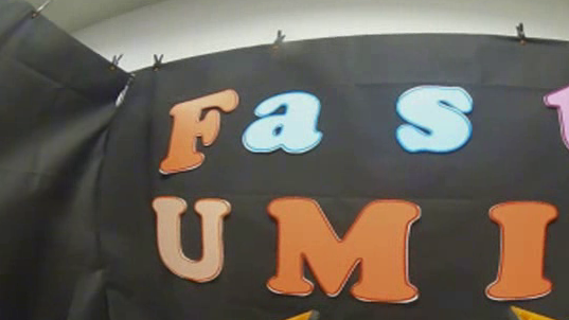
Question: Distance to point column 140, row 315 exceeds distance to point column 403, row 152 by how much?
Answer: 16.6 cm

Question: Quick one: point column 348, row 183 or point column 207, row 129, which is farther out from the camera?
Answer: point column 207, row 129

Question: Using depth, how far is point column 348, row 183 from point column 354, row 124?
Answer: 17.3 cm

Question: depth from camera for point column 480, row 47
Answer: 82.1 cm

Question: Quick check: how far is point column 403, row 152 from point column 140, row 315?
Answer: 96.7 cm

